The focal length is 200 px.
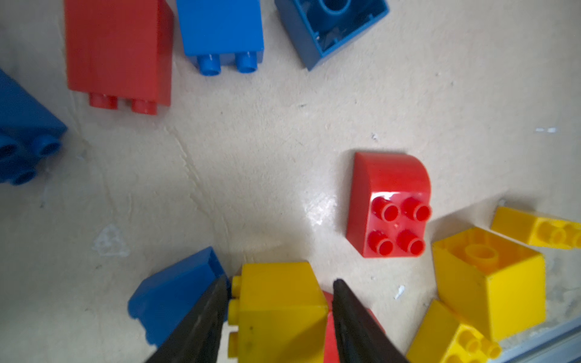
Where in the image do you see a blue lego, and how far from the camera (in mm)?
[176, 295], 96 mm

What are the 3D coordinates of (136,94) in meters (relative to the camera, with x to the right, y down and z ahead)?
(-0.056, -0.030, 0.080)

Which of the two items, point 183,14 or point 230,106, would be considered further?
point 230,106

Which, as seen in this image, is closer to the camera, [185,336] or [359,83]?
[185,336]

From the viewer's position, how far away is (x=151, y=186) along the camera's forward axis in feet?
0.333

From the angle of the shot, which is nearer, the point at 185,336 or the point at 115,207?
the point at 185,336

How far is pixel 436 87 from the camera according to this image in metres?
0.110

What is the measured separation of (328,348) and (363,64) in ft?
0.467

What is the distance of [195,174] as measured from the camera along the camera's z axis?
103 mm

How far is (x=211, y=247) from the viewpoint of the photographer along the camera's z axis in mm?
110

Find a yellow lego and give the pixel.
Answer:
(276, 298)

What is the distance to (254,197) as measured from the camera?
0.356 ft

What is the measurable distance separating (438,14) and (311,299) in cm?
14.6

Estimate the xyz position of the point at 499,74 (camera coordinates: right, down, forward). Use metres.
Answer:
(0.122, -0.053, 0.113)

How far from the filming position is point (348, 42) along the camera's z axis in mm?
85

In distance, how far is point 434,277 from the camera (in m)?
0.131

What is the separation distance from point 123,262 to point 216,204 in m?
0.056

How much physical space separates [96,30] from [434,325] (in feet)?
0.725

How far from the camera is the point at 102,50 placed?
0.251 feet
